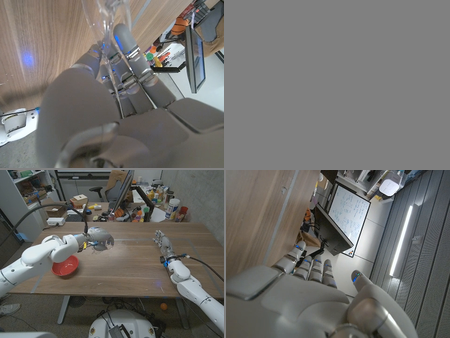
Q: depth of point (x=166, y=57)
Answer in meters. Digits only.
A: 1.73
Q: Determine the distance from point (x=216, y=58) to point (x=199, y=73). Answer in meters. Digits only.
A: 1.39
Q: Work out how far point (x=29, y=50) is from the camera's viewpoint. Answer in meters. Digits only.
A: 0.28
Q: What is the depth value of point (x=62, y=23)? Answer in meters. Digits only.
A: 0.26
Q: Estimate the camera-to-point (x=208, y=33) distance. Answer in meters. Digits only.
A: 1.31
